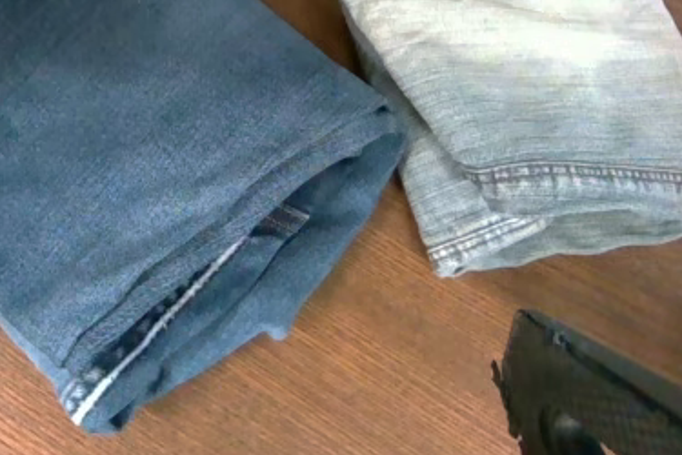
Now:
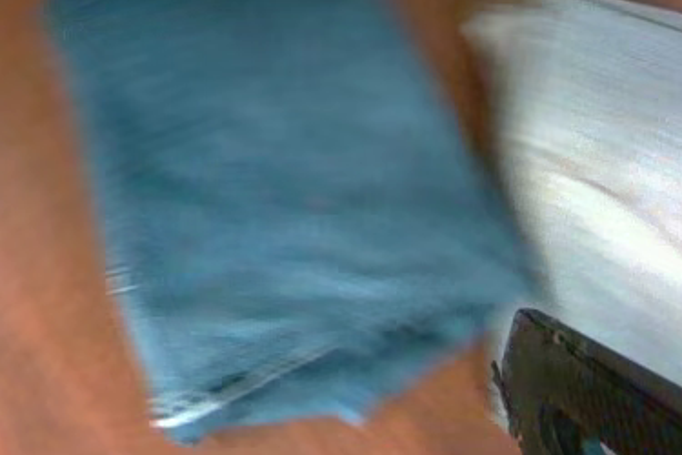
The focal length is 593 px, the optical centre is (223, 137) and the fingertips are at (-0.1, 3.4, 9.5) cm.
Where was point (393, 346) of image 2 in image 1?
[285, 243]
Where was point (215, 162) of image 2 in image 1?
[24, 141]
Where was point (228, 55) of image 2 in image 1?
out of view
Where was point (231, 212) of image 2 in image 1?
[54, 182]
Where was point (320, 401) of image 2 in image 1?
[237, 328]
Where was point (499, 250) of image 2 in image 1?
[334, 99]
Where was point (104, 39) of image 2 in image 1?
out of view
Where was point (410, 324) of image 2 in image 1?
[278, 210]
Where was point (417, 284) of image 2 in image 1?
[265, 169]
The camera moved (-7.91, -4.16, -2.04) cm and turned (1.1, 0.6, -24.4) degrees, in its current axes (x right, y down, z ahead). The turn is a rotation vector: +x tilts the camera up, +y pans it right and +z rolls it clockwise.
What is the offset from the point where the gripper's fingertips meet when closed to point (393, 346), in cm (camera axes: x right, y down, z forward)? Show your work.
In image 1: (285, 243)
Lens distortion: small
Corrected for the turn = (285, 243) rotated by (-1.1, -0.6, 24.4) degrees = (227, 269)
Shift in x = 227 − 393 = -166 px
Pixels from centre = 227 − 223 = 4 px
Depth = (focal length × move right − pixels from centre × move ahead) ÷ shift = (593 × (-7.91) − 4 × (-2.04)) ÷ (-166) = (-4690.63 − (-8.16)) ÷ (-166) = -4682.47 ÷ (-166) = 28.2 cm
Right of the camera = (x − centre x) × depth ÷ focal length = (393 − 223) × 28.2 ÷ 593 = 8.1 cm
Down from the camera = (y − centre y) × depth ÷ focal length = (346 − 137) × 28.2 ÷ 593 = 9.9 cm
Offset = (right, down, depth) − fingertips = (8.1, 9.9, 28.2) − (-0.1, 3.4, 9.5) = (8.2, 6.5, 18.7) cm
Would the fingertips close on that exact spot? no
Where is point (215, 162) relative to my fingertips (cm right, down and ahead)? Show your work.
In image 1: (24, 141)
Lens distortion: small
Corrected for the turn = (24, 141) rotated by (-1.1, -0.6, 24.4) degrees = (31, 68)
Shift in x = 31 − 215 = -184 px
Pixels from centre = 31 − 223 = -192 px
Depth = (focal length × move right − pixels from centre × move ahead) ÷ shift = (593 × (-7.91) − (-192) × (-2.04)) ÷ (-184) = (-4690.63 − 391.68) ÷ (-184) = -5082.31 ÷ (-184) = 27.6 cm
Right of the camera = (x − centre x) × depth ÷ focal length = (215 − 223) × 27.6 ÷ 593 = -0.4 cm
Down from the camera = (y − centre y) × depth ÷ focal length = (162 − 137) × 27.6 ÷ 593 = 1.2 cm
Offset = (right, down, depth) − fingertips = (-0.4, 1.2, 27.6) − (-0.1, 3.4, 9.5) = (-0.3, -2.2, 18.1) cm
Would the fingertips close on that exact spot? no
